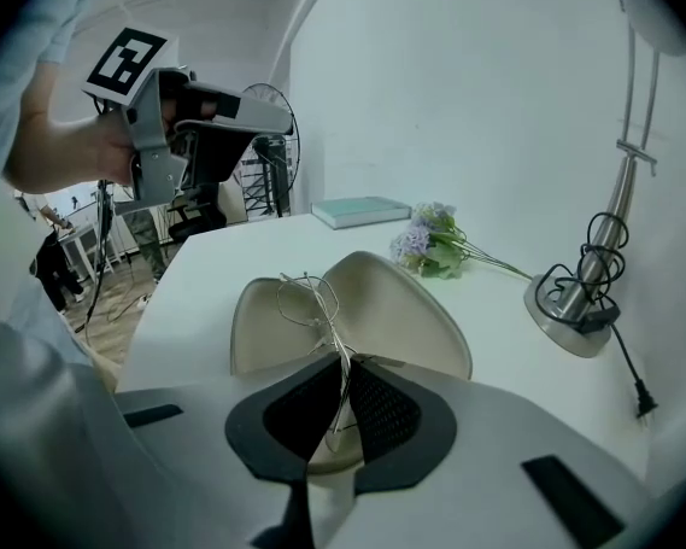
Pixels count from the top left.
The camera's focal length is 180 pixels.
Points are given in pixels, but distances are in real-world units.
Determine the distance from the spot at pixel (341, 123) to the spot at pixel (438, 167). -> That's roughly 56 cm.
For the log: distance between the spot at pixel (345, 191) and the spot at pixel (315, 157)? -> About 45 cm apart.
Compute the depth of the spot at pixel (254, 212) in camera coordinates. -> Roughly 285 cm.
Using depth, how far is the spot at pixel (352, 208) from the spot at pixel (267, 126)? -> Estimated: 35 cm.
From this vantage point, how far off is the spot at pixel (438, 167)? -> That's 36 cm.
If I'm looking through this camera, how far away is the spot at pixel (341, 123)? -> I'd say 66 cm.
